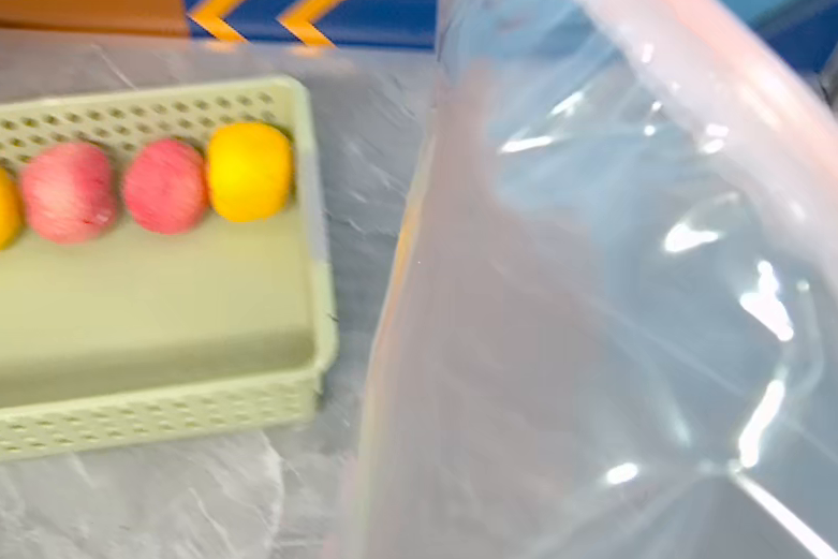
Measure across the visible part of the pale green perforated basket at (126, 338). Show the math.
True size ≈ 22.2 cm
Edges: (18, 103), (61, 451)
Apparent size = √((61 - 18)² + (451 - 103)²) = 351 px
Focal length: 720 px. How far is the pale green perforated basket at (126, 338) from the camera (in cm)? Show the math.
Distance = focal length · true size / apparent size = 720 · 22.2 / 351 = 45.5 cm
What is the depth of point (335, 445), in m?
0.441
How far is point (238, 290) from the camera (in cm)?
49.8
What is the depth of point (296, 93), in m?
0.491
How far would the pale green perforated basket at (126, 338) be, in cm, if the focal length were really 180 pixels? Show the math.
Distance = focal length · true size / apparent size = 180 · 22.2 / 351 = 11.4 cm
